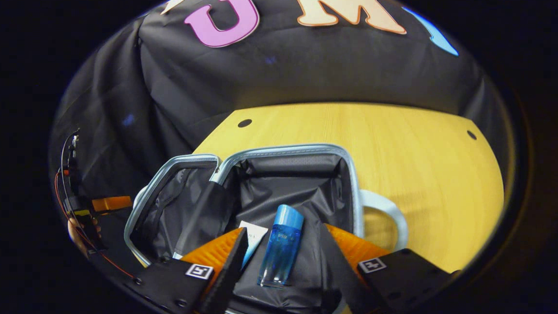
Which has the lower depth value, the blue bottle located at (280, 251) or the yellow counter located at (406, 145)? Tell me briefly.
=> The blue bottle, I think.
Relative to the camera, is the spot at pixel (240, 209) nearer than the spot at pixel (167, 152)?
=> yes
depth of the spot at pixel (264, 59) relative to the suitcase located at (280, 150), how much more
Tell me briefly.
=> 13.8 centimetres, approximately.
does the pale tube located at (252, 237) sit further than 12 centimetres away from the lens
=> yes
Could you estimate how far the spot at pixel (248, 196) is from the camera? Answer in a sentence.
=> I'd say 29.4 centimetres.
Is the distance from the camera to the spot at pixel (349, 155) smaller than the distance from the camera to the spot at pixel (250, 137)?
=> yes
